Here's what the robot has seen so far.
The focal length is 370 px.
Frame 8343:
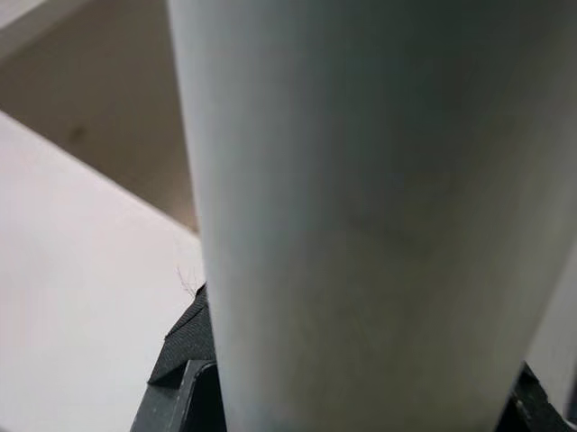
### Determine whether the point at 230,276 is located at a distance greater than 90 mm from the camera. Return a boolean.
False

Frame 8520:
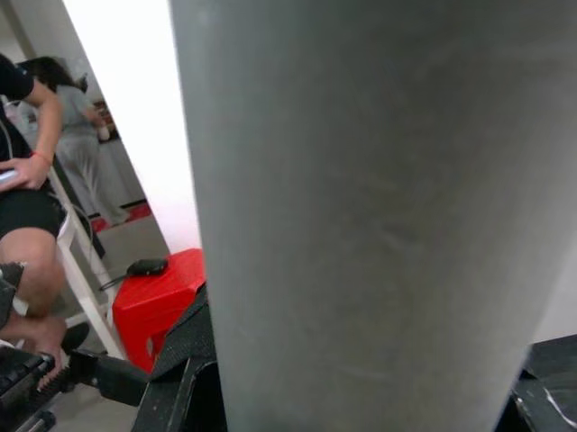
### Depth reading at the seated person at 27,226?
849 mm.

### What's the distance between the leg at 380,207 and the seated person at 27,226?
1020 mm.

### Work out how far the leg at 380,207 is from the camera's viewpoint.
44 mm.

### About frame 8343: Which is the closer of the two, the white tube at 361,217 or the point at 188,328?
The white tube at 361,217.

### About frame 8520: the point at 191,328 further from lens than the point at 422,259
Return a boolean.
True

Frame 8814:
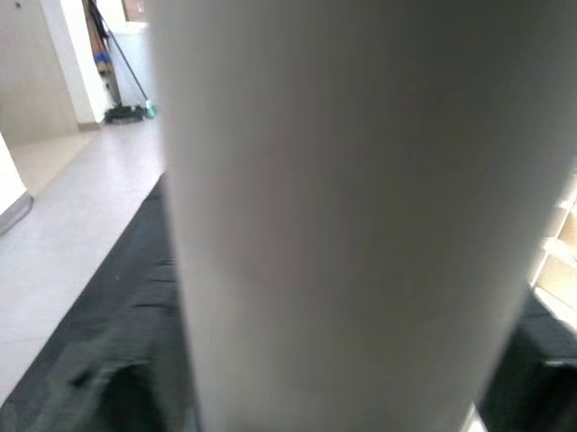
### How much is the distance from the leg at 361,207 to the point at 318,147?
9 mm.

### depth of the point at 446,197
44 mm.

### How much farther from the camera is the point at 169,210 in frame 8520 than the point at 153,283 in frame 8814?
819 mm.

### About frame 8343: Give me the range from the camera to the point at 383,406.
55 mm.

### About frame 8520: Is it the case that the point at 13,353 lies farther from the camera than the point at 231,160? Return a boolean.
True

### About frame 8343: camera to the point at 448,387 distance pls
55 mm.

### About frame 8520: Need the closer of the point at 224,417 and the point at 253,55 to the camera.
The point at 253,55.

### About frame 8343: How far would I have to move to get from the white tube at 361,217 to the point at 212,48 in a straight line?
29 mm.

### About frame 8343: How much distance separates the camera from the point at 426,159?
40 mm.

